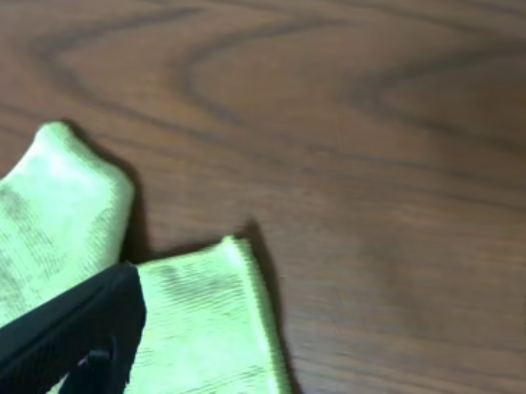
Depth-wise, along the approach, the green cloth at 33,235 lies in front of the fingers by 12.6 centimetres.
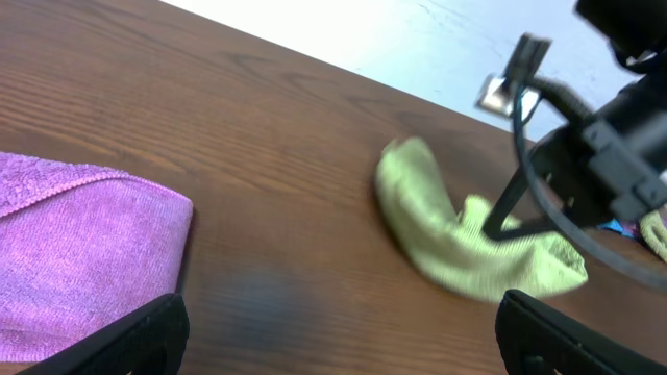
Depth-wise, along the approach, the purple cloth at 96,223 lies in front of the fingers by 11.9 centimetres.
